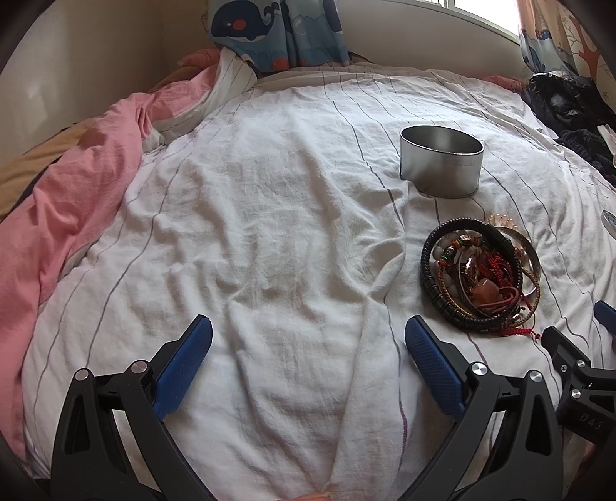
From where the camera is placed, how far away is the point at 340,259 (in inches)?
5.82

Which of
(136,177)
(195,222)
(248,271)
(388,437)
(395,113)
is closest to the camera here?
(388,437)

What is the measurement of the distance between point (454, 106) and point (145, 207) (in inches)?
30.10

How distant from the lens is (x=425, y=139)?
24.2 cm

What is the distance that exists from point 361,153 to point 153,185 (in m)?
0.268

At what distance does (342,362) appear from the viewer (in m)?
0.102

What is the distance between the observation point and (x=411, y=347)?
9.9cm

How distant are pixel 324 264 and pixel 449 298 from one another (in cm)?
8.4

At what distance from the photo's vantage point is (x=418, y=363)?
90 mm

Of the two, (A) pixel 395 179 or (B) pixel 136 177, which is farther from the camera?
(B) pixel 136 177

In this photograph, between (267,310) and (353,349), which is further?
(267,310)

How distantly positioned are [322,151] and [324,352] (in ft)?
0.704

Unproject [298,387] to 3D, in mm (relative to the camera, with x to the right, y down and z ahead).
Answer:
(-4, 62, 96)

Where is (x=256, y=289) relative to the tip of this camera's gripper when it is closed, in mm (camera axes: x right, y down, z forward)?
(-30, -12, 10)

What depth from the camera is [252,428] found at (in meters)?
0.084

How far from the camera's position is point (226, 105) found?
543 millimetres

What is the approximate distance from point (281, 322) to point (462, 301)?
113 mm

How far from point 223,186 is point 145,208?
101mm

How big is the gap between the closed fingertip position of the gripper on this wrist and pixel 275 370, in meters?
0.038

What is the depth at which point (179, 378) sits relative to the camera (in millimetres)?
73

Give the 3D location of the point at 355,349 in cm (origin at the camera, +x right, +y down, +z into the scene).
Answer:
(2.4, 4.7, 10.7)

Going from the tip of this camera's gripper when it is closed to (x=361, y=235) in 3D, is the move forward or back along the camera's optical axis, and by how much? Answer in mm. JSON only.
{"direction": "forward", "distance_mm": 29}

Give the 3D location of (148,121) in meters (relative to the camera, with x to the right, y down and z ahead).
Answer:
(-0.314, -0.259, 0.343)

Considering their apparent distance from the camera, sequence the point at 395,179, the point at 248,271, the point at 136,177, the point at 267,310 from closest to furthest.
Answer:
the point at 267,310, the point at 248,271, the point at 395,179, the point at 136,177

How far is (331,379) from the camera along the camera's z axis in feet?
0.319

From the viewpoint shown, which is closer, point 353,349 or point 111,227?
point 353,349

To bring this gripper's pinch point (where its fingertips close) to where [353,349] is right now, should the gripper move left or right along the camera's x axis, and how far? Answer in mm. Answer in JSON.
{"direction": "right", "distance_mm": 23}
